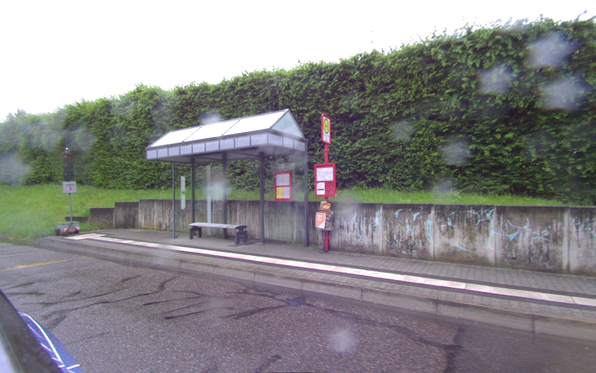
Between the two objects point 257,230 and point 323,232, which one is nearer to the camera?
point 323,232

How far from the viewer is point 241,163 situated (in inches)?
439

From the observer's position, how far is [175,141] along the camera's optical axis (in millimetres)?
8072

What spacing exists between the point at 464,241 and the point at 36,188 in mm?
20798

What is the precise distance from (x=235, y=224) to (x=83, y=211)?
287 inches

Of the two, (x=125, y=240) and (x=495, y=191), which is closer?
(x=495, y=191)

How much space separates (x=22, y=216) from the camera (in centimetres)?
1312

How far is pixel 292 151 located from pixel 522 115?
17.4 ft

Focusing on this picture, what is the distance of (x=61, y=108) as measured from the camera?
1552cm

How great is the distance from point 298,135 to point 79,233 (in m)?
9.12

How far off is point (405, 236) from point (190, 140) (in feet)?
17.6

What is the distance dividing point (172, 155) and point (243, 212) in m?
2.50

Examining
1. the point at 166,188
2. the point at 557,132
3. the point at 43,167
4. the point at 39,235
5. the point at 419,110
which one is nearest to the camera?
the point at 557,132

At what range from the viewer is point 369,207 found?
661 cm

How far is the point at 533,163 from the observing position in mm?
7024

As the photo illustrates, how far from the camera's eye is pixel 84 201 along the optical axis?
13459 mm

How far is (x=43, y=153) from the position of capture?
59.6 feet

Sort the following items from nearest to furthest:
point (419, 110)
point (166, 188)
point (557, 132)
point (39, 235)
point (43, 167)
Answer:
point (557, 132) → point (419, 110) → point (39, 235) → point (166, 188) → point (43, 167)

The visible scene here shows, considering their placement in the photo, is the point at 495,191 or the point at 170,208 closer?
the point at 495,191

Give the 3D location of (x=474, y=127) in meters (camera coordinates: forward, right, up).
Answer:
(7.44, 4.35, 1.35)

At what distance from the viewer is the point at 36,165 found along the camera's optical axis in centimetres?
1852

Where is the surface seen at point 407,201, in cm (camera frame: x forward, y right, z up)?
(650, 239, -34)

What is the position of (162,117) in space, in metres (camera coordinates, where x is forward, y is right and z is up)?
(12.76, -5.37, 2.73)
